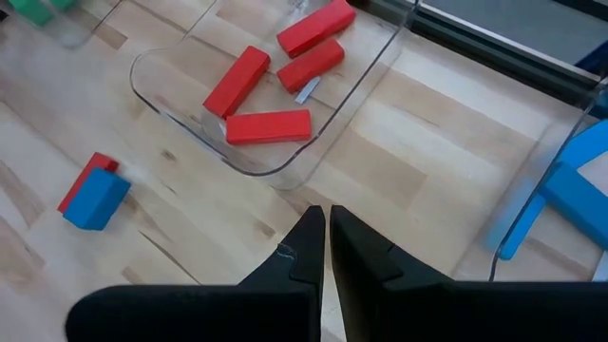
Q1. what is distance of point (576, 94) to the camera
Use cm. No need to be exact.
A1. Estimated at 30 centimeters.

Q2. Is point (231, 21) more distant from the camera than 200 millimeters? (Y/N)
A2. Y

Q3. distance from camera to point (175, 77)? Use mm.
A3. Close to 383 millimeters.

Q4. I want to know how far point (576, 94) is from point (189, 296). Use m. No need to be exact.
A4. approx 0.39 meters

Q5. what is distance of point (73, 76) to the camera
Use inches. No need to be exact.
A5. It's about 16 inches away.

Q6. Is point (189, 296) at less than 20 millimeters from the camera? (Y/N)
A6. N

